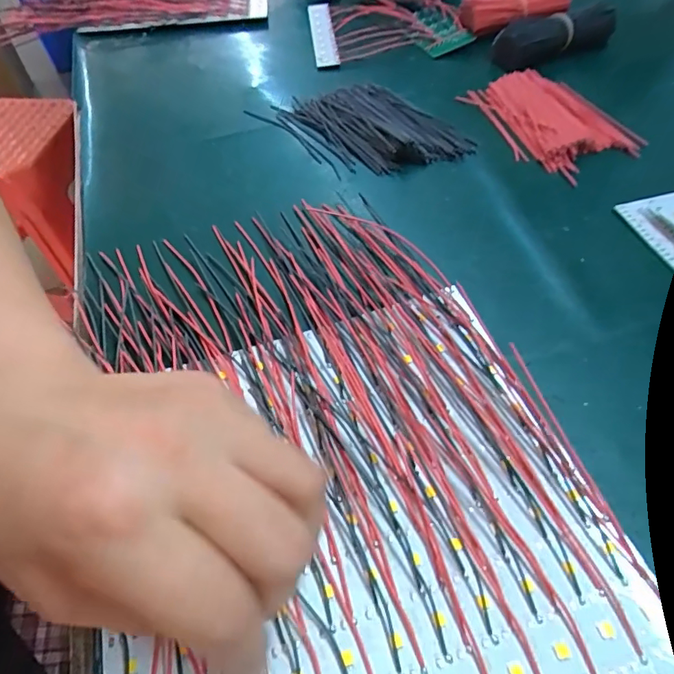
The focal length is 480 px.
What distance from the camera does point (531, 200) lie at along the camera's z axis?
34.1cm

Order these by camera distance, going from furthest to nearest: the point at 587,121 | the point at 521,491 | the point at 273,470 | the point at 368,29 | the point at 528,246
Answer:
the point at 368,29 > the point at 587,121 > the point at 528,246 > the point at 521,491 > the point at 273,470

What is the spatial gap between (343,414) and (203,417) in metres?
0.106

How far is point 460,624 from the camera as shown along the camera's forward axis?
0.621 ft

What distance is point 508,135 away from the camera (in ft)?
1.281

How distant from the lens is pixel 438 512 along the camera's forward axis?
0.216 metres

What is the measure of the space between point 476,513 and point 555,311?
0.134 m

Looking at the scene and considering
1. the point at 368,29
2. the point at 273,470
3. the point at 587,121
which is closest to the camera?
the point at 273,470

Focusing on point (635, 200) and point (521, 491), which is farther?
point (635, 200)

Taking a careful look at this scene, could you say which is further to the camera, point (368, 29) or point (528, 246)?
point (368, 29)

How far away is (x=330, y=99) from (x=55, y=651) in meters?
0.431

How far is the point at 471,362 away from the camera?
26.0 cm

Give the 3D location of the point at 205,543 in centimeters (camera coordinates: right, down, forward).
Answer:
(-3.6, 5.6, 13.1)

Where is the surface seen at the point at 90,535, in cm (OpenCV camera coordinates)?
(-6.0, 4.8, 11.8)

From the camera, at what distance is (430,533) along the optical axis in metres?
0.210

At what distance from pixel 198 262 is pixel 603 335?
0.253 metres

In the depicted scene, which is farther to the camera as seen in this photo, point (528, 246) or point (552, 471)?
point (528, 246)

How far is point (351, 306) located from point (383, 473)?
0.341 feet

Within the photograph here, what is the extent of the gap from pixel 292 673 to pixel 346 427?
10.2 centimetres

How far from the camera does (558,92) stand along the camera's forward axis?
0.399m

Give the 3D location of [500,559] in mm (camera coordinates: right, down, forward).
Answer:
(69, 94, 203)

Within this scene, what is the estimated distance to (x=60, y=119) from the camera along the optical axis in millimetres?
1080

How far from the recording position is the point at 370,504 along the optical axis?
21.9cm
